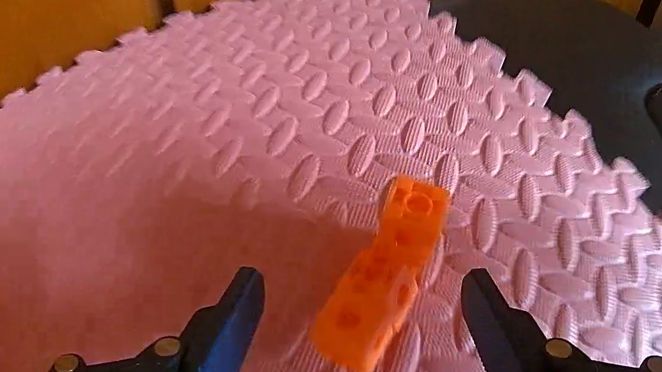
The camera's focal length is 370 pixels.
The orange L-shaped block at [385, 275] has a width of 25 mm.
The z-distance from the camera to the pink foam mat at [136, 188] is 167 mm.
